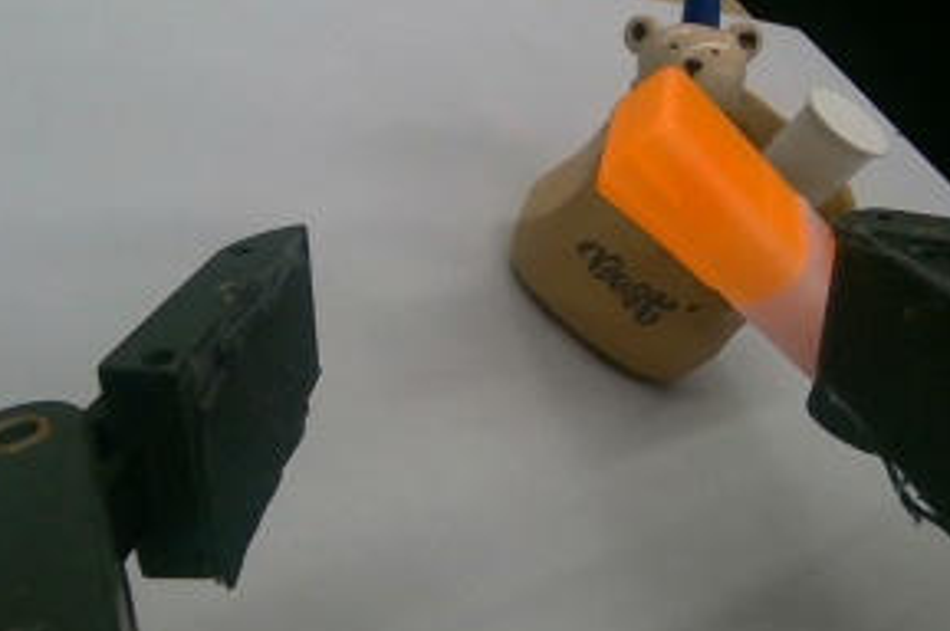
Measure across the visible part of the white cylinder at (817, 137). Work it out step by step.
Actual span ≈ 2.2 cm
Opposite edges: (796, 116), (852, 172)
Span in pixels = √((852 - 796)² + (172 - 116)²) = 79 px
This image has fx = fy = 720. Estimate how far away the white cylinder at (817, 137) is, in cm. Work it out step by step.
Depth = focal length × actual span / span in pixels = 720 × 2.2 / 79 = 20.1 cm
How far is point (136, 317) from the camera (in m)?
0.177
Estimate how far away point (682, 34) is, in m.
0.183
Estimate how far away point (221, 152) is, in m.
0.225
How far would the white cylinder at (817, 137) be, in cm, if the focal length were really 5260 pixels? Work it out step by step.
Depth = focal length × actual span / span in pixels = 5260 × 2.2 / 79 = 146.5 cm
